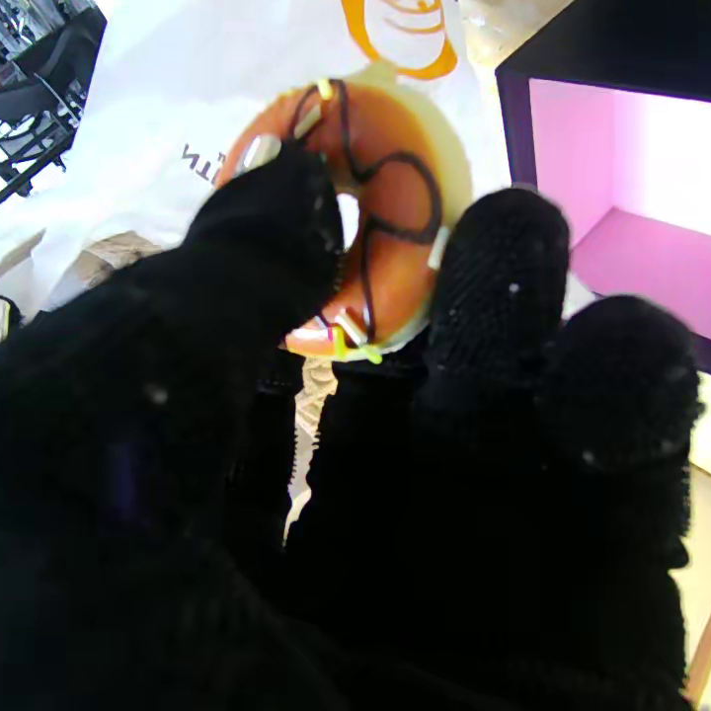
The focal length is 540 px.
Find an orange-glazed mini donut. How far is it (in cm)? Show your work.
Pixel: (360, 119)
Endpoints: (305, 87), (413, 337)
Span in the image = √((413 − 305)² + (337 − 87)²) = 272 px
Real span ≈ 6.0 cm
Depth = focal length × real span ÷ span in the image = 540 × 6.0 ÷ 272 = 11.9 cm
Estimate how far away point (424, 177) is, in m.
0.111
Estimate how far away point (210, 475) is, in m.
0.068
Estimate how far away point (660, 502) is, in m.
0.085
